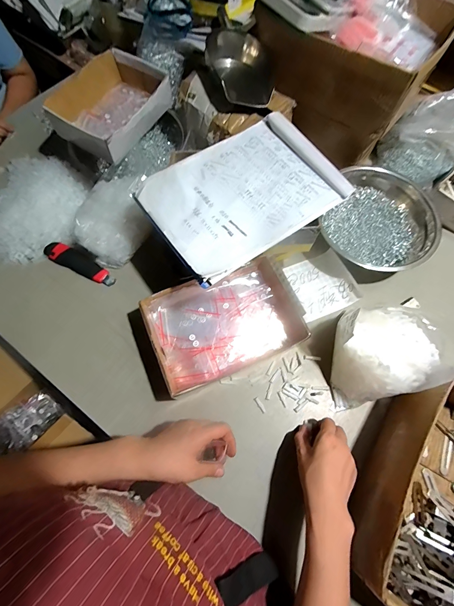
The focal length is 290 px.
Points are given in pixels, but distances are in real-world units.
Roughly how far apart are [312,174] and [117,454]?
1.703 feet

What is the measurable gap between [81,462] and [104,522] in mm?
122

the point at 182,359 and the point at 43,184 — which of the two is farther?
the point at 43,184

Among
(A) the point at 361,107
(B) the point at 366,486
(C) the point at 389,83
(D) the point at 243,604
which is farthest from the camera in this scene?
(A) the point at 361,107

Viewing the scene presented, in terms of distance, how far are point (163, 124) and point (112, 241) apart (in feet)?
1.15

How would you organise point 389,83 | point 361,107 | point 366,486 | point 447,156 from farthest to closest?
point 447,156, point 361,107, point 389,83, point 366,486

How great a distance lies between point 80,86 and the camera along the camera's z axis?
23.93 inches

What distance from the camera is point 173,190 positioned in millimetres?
475

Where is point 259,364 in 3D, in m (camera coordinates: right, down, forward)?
(0.060, 0.113, 0.528)

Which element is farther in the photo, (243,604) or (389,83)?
(389,83)

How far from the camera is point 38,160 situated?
67.5cm

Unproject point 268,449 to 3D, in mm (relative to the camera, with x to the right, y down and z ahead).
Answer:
(70, 246, 481)

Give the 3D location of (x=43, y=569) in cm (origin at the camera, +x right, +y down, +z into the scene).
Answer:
(-12.4, 18.1, 19.4)

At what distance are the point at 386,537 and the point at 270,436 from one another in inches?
7.55

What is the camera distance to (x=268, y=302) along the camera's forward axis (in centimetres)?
53.9

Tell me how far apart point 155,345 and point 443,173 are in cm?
74.1

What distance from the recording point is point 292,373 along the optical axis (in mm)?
526

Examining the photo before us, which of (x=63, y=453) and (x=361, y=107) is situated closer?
(x=63, y=453)

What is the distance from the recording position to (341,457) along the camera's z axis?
1.321 feet

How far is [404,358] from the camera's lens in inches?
18.02

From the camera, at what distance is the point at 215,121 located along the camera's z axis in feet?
1.82

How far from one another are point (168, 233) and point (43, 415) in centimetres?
56.0

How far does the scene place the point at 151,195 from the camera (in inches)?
18.42
